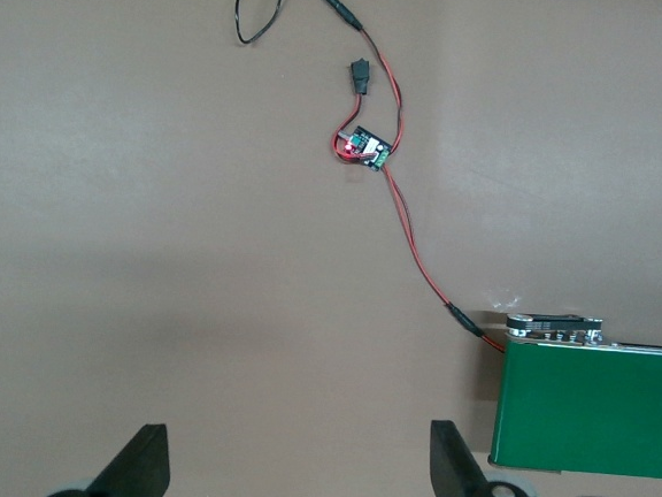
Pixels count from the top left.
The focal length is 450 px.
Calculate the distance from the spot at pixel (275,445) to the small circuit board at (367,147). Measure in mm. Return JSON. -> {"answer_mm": 400}
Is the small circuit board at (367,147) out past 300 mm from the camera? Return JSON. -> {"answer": true}
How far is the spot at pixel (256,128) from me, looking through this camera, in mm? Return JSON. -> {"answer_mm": 544}
